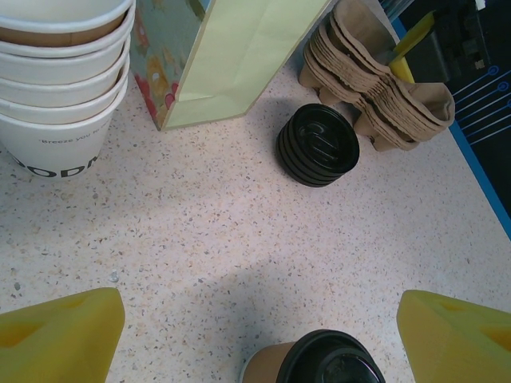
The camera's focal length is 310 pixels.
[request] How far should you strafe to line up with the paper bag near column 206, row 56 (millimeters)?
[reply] Left by 43 millimeters.
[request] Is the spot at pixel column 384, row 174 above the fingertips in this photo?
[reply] Yes.
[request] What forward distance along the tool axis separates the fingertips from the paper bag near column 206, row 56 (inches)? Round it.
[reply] 8 inches.
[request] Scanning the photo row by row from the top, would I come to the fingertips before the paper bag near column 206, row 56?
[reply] No.
